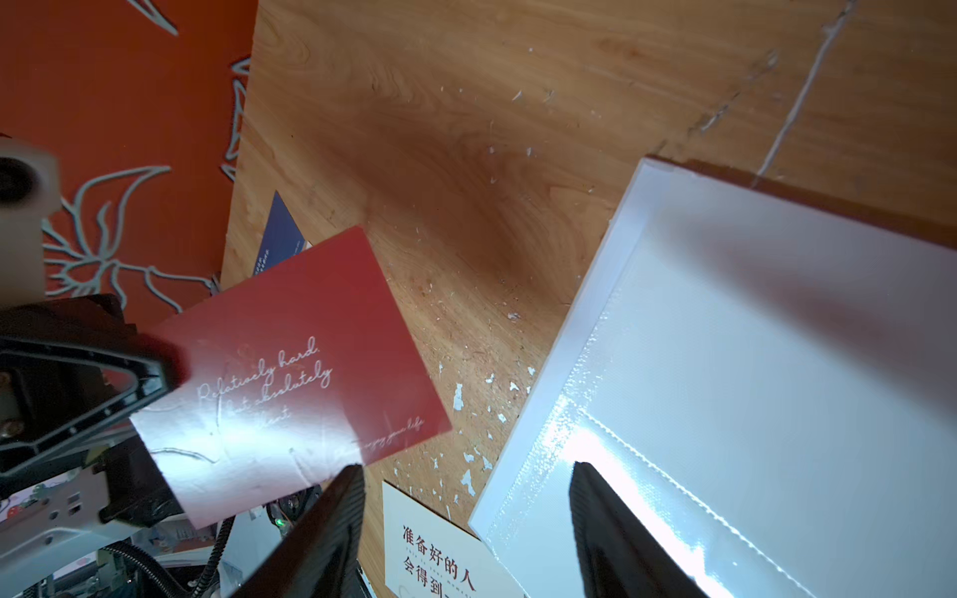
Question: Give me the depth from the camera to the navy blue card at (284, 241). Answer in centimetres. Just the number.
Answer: 40.6

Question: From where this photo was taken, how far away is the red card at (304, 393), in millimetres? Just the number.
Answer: 150

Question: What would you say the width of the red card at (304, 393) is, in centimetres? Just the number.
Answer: 9.0

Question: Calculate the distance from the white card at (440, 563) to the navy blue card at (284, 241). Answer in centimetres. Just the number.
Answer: 35.6

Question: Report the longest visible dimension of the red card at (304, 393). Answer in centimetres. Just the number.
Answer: 13.5

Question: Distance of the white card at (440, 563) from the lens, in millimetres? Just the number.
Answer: 260

